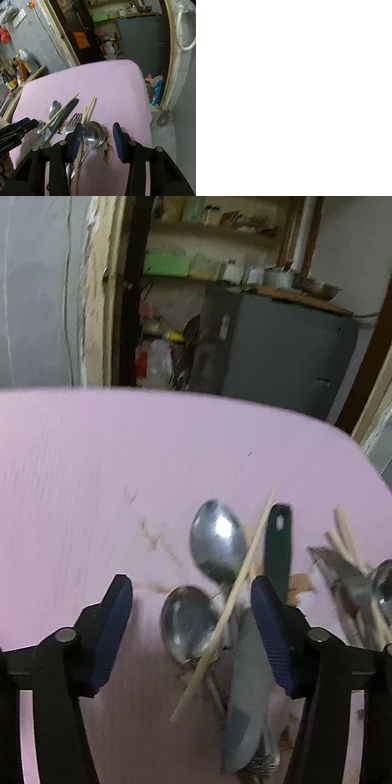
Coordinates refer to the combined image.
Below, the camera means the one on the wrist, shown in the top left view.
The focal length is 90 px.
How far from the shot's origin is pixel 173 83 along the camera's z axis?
1.762 feet

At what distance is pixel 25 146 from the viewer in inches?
6.72

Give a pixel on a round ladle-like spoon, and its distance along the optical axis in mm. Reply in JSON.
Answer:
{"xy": [94, 135], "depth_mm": 127}

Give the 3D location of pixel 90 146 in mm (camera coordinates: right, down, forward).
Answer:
(-11, 72, 125)

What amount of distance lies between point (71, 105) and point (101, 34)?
158.7cm

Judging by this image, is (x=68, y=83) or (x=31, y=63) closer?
(x=68, y=83)

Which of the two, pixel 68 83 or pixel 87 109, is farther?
pixel 68 83

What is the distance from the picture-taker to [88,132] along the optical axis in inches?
5.11

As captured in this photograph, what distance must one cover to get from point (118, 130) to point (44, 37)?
692 millimetres

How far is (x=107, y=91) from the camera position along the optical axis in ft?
0.663

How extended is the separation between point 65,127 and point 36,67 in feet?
2.146

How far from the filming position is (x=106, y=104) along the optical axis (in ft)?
0.596

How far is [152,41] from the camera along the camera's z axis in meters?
0.652

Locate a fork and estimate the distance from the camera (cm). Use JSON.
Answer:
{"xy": [73, 122], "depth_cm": 18.1}

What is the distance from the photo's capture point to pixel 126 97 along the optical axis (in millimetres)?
172

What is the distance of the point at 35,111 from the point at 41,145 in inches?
5.72

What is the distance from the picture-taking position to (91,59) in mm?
1368

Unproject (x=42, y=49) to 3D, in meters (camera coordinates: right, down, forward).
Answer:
(-0.408, -0.361, 0.525)
